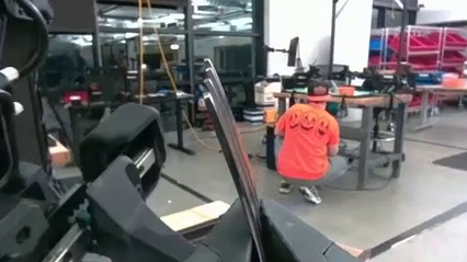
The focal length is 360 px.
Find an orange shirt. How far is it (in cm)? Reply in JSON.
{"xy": [306, 133], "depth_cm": 267.8}
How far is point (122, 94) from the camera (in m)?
3.956
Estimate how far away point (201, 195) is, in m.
3.137
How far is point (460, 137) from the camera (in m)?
4.745
